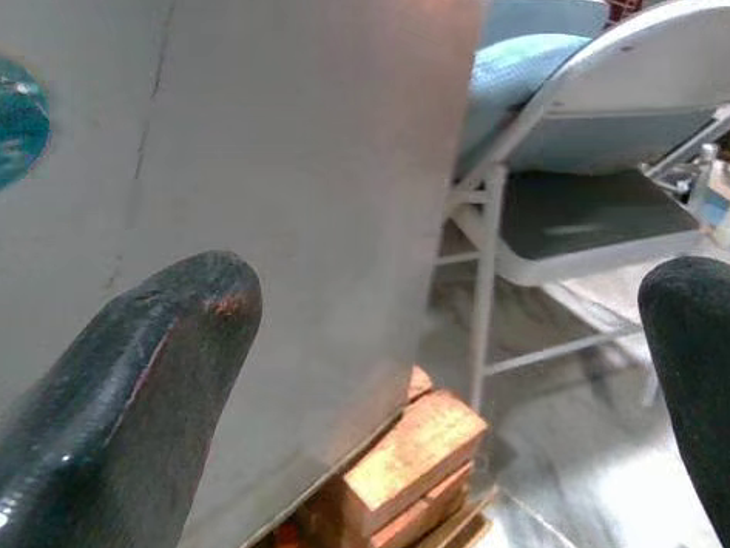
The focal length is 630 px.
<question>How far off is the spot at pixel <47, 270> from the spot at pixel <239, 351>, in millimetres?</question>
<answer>273 millimetres</answer>
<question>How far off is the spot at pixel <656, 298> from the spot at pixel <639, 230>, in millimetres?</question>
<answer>862 millimetres</answer>
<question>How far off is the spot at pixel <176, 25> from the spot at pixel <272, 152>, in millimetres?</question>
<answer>110 millimetres</answer>
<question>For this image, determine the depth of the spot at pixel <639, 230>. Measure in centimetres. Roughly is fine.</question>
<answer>It's roughly 88 centimetres from the lens.</answer>
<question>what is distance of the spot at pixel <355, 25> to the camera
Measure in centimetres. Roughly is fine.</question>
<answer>It's roughly 41 centimetres from the lens.</answer>
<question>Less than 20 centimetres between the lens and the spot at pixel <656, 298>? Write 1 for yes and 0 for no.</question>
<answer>1</answer>
